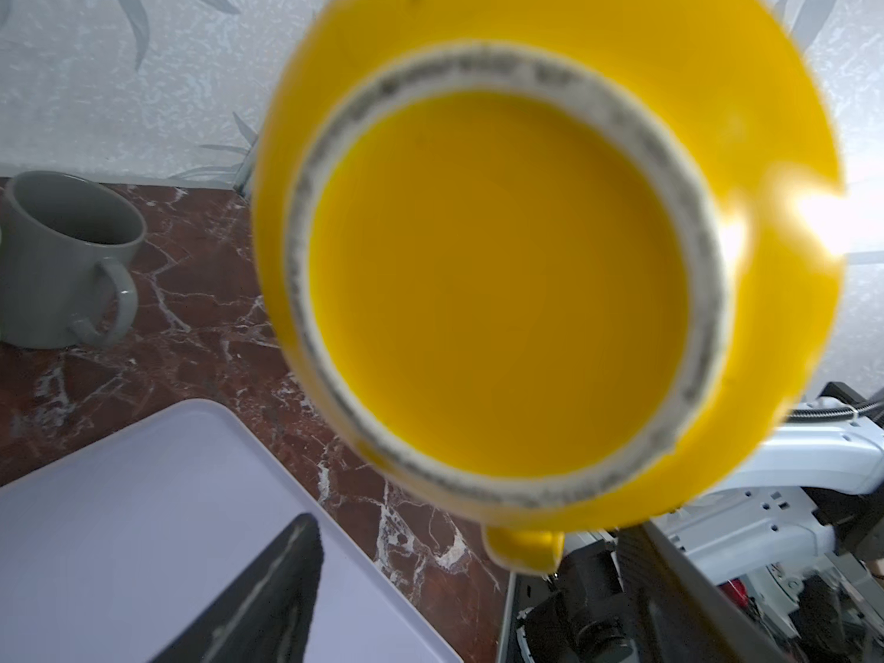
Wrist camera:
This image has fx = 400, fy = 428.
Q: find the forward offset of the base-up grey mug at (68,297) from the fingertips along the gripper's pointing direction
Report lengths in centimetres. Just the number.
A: 22.3
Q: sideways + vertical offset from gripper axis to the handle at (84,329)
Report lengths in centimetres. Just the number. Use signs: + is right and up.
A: -31.8, -7.6
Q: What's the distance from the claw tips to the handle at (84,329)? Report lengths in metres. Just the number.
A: 0.400
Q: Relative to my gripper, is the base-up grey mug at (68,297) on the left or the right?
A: left
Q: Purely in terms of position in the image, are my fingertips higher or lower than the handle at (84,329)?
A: lower
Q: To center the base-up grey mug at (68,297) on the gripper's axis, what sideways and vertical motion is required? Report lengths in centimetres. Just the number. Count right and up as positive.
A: -31.0, -4.5
